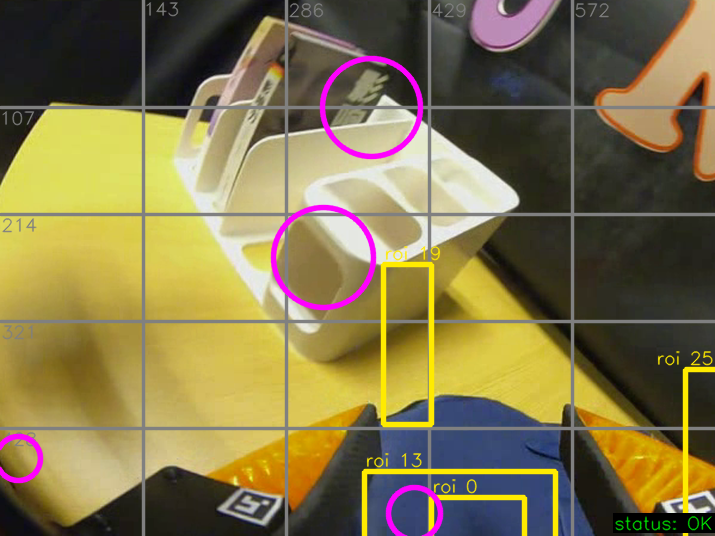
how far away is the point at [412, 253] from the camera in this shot 278 mm
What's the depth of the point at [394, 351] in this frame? 392 mm
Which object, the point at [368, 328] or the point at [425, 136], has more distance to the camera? the point at [425, 136]
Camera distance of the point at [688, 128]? 295 mm
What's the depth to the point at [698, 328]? 334 mm
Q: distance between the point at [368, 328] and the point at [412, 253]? 108 mm
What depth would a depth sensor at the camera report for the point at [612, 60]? 346 mm
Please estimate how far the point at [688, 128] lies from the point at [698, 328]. 297 mm
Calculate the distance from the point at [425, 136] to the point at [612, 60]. 285 mm
